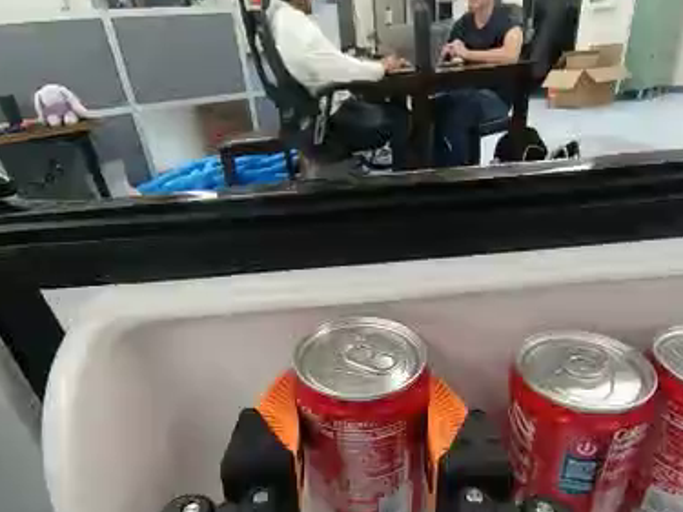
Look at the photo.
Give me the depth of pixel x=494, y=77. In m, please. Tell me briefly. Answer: The camera sees pixel x=494, y=77 at a depth of 2.201 m.
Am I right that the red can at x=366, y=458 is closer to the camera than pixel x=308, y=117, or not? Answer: Yep.
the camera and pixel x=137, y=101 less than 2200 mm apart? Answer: Nope.
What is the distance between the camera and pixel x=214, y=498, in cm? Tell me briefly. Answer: Relative to the camera, pixel x=214, y=498 sits at a depth of 21.8 cm.
